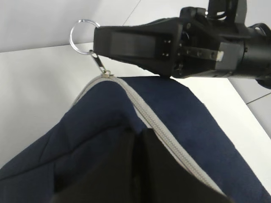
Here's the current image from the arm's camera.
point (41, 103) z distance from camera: 13 inches.
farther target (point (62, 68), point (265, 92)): Point (265, 92).
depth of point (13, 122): 12 inches.
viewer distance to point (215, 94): 25 inches.
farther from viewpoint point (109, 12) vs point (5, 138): Point (109, 12).
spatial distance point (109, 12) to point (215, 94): 16 inches.
